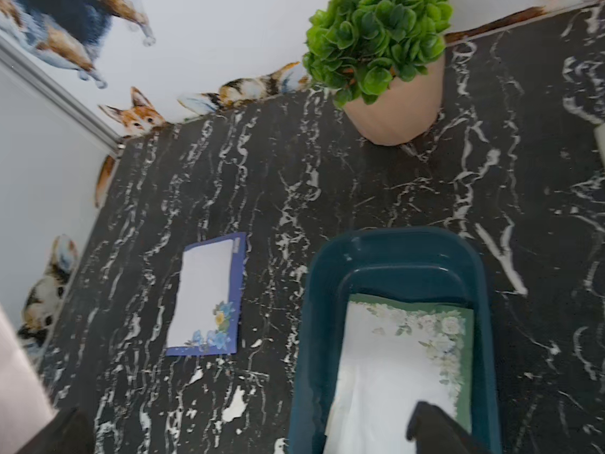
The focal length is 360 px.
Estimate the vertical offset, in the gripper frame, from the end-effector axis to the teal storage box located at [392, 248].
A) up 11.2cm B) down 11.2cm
B
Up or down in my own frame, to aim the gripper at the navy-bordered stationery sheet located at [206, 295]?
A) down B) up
A
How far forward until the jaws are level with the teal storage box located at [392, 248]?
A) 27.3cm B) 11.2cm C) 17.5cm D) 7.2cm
A
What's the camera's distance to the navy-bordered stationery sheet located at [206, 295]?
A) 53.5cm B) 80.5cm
A
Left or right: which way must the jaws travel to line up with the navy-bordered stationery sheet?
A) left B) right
A
